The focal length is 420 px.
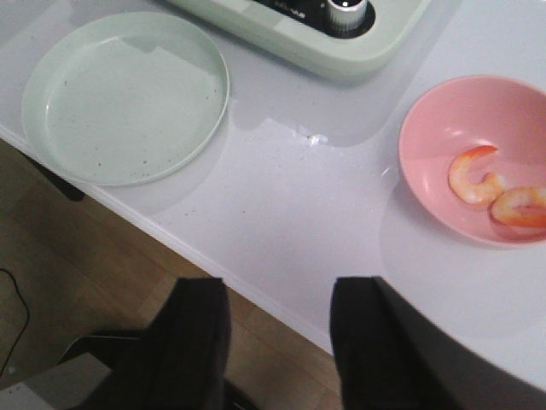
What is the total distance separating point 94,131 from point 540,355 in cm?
40.1

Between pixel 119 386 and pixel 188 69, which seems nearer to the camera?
pixel 119 386

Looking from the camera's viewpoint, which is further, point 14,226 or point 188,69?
point 14,226

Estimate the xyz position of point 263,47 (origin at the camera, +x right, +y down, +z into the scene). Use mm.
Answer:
(-6, -135, 386)

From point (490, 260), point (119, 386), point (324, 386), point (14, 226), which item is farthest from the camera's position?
point (14, 226)

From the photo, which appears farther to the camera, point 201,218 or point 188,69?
point 188,69

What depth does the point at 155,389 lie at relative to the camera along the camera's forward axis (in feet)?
0.23

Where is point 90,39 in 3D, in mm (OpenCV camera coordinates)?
(-178, -153, 419)

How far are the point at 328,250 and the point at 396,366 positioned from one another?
0.859 ft

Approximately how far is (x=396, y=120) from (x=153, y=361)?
1.142 ft

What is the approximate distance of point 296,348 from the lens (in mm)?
1036

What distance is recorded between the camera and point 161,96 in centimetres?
39.7

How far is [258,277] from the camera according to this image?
331mm

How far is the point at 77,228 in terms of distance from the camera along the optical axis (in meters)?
1.23

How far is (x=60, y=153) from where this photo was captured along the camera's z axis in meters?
0.38

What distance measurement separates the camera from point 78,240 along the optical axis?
3.983ft

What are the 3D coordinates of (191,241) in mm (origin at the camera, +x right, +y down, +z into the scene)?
(-65, 38, 344)

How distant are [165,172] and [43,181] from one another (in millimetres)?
1124

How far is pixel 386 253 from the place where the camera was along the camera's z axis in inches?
13.19

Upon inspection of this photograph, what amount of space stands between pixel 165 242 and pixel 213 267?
0.05m

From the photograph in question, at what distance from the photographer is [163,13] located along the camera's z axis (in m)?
0.41

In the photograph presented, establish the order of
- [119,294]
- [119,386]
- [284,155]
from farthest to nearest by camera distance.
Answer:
[119,294] > [284,155] > [119,386]

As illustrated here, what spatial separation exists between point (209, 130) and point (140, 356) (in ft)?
1.02
